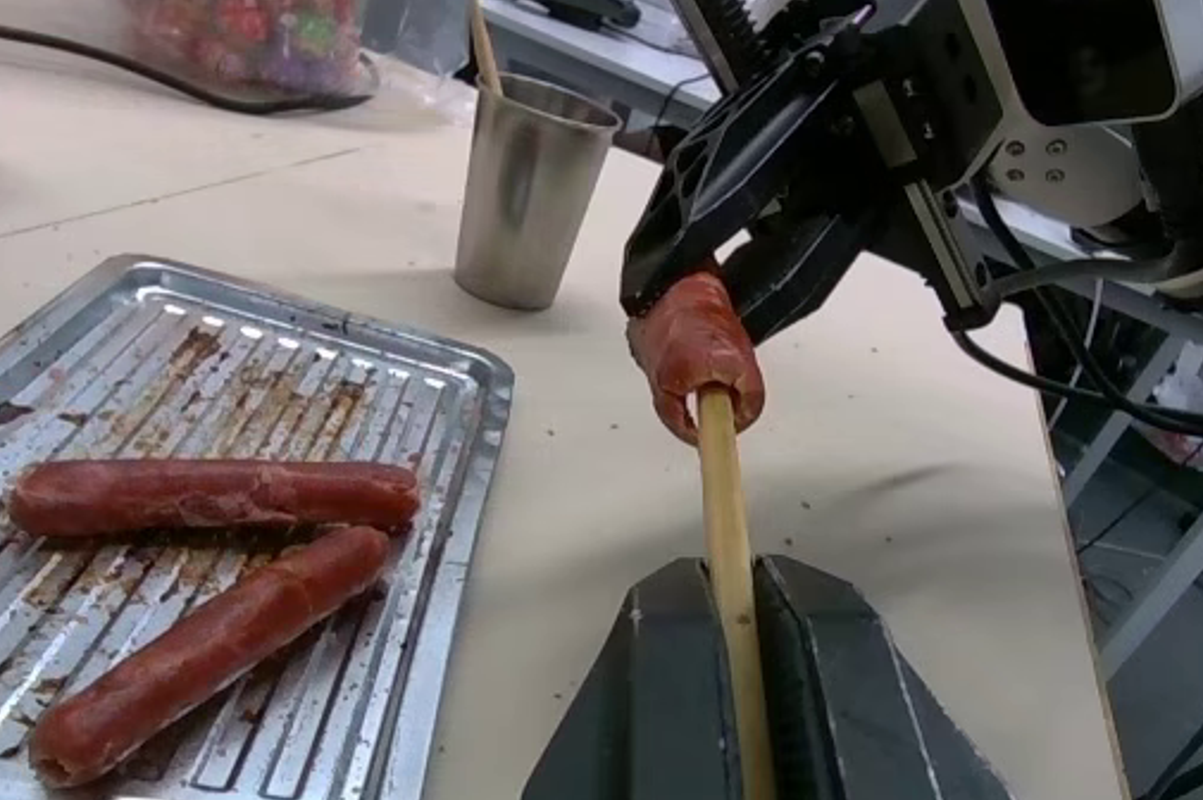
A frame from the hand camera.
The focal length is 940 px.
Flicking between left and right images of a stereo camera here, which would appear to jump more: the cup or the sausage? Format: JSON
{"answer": "the sausage"}

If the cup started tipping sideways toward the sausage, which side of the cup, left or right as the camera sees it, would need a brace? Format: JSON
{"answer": "left"}

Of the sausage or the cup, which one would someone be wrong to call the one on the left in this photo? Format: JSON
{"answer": "the cup"}

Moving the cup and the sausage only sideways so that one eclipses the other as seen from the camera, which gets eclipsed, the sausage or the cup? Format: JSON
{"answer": "the cup"}

